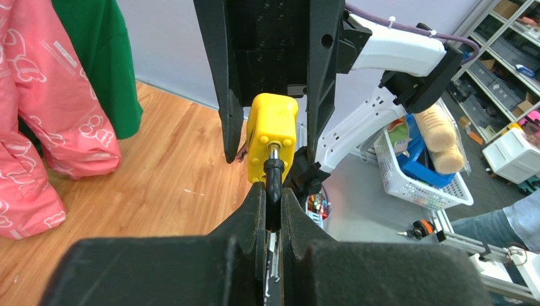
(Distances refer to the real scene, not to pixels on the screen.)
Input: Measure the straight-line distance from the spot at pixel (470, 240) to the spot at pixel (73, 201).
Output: 0.994 metres
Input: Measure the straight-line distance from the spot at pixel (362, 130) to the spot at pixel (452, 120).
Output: 0.397 metres
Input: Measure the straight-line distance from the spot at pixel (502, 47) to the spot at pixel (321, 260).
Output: 5.179 metres
